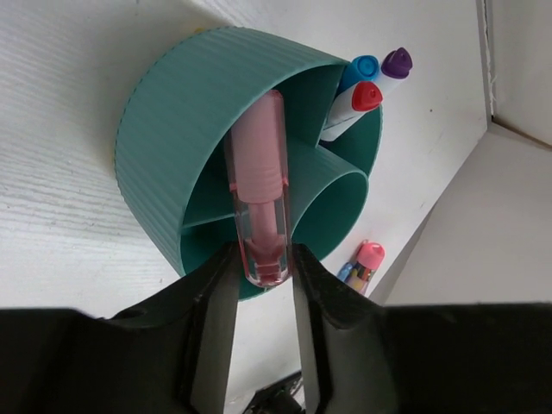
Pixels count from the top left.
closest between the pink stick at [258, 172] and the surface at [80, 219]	The pink stick at [258, 172]
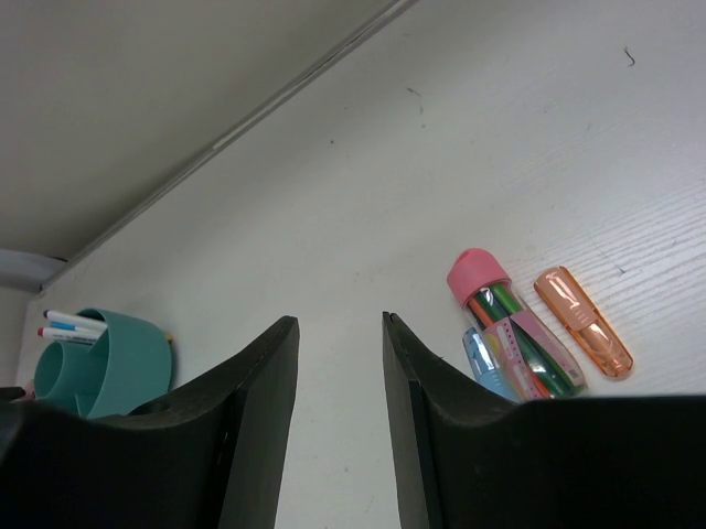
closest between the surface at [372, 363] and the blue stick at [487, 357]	The blue stick at [487, 357]
